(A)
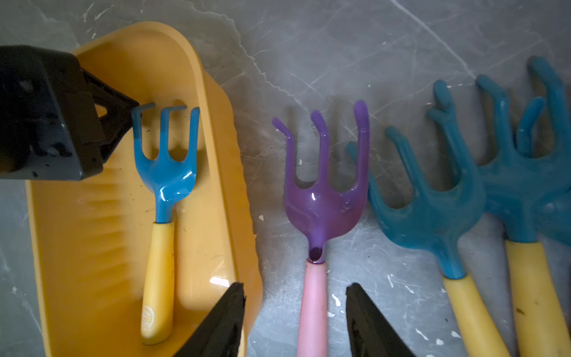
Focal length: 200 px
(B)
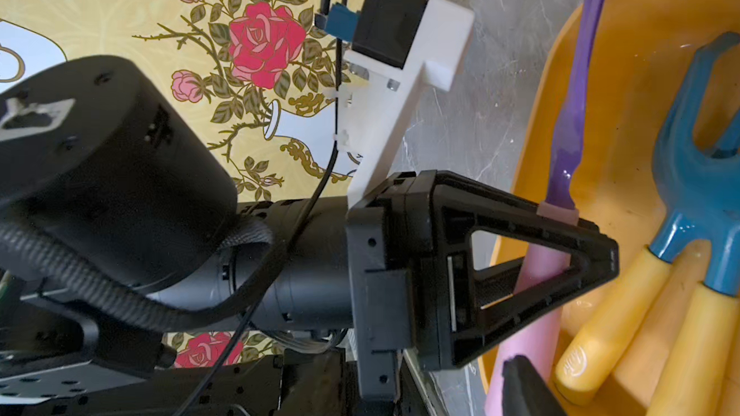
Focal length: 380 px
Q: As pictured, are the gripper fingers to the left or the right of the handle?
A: Left
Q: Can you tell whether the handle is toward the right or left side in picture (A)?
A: Right
